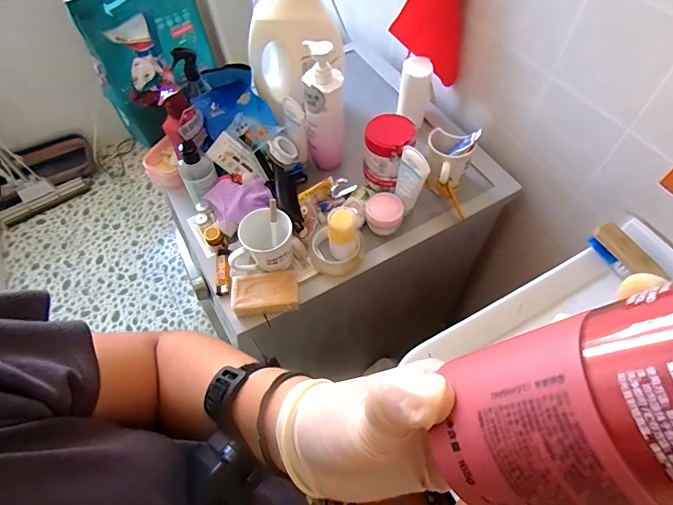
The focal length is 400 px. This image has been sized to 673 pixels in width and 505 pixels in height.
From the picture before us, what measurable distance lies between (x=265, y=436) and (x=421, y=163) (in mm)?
493

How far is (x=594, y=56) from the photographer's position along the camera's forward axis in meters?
0.578

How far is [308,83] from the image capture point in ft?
2.126

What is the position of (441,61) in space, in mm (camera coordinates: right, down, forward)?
(215, -390, 815)

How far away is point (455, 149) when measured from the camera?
0.702 m

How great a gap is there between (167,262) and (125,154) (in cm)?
63.9

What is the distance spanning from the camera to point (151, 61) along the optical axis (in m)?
0.712

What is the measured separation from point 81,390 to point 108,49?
629 millimetres

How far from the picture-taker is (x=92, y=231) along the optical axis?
5.459 feet

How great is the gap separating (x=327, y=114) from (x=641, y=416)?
65.8cm

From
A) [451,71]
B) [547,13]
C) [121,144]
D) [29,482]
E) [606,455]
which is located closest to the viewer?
[606,455]

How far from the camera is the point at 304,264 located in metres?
0.690

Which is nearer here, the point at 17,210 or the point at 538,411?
the point at 538,411

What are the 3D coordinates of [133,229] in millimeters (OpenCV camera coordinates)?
(-856, -96, 1684)

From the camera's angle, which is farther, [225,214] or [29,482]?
[225,214]

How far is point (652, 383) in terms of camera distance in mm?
88

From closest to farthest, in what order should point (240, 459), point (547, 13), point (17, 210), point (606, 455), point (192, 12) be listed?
point (606, 455) < point (240, 459) < point (547, 13) < point (192, 12) < point (17, 210)

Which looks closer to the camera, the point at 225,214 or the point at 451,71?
the point at 225,214

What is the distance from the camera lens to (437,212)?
71.9 cm

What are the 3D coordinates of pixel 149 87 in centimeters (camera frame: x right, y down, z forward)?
(-34.4, -30.3, 73.3)

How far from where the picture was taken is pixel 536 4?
63.5 cm

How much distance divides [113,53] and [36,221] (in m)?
1.402

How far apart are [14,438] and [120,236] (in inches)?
66.23
